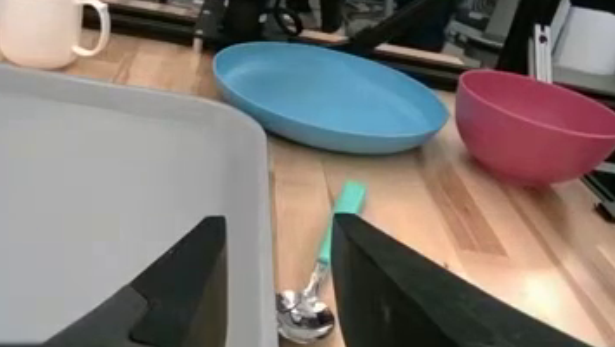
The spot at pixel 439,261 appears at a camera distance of 0.413m.
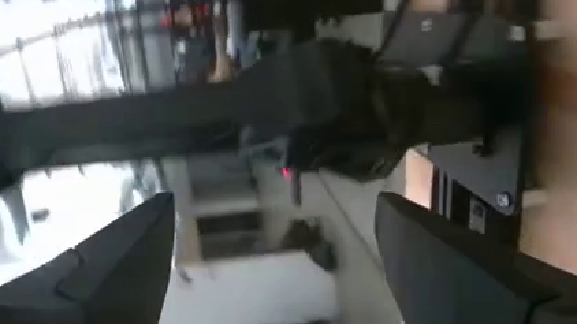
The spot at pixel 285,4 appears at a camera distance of 0.824m.
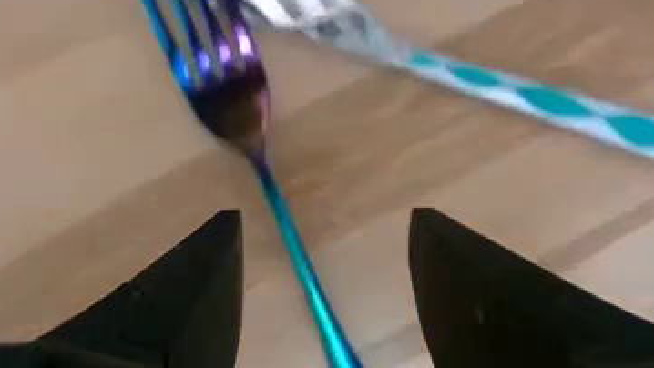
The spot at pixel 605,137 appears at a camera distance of 0.201m.
